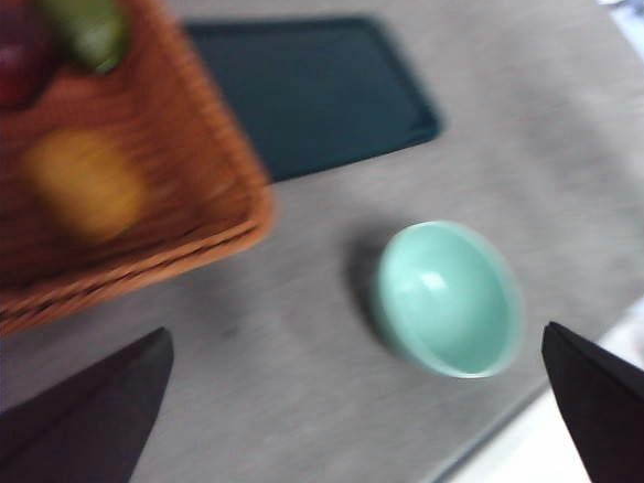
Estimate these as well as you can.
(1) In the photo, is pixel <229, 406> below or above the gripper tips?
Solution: Below.
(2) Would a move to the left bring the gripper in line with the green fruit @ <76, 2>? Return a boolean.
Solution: True
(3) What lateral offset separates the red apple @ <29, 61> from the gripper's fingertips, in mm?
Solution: 198 mm left.
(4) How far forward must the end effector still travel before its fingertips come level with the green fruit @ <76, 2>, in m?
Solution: About 0.249 m.
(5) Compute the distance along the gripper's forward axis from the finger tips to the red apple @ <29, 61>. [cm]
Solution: About 20.7 cm.
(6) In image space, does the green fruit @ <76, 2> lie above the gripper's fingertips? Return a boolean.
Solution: True.
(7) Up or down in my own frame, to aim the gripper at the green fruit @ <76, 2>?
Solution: Up.
